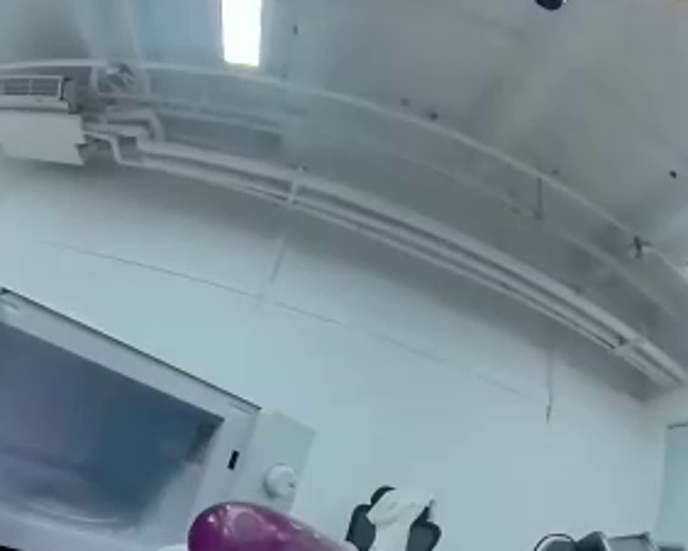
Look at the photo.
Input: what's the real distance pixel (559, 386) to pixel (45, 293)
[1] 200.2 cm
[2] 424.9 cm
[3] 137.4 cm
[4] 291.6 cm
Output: [2]
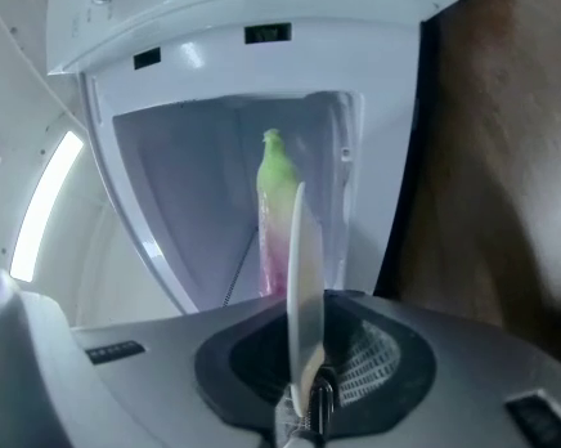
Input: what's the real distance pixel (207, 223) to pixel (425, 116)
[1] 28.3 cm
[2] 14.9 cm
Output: [1]
